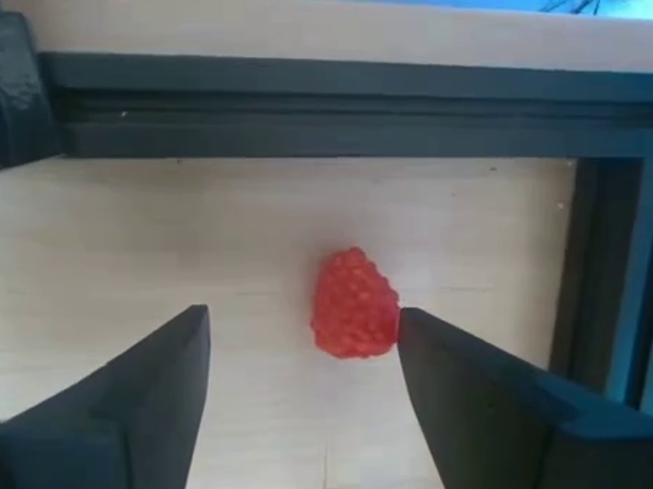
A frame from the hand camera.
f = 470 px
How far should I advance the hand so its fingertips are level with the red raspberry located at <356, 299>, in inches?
0.4 inches
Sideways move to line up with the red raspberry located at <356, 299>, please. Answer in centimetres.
Right: 1.1 centimetres
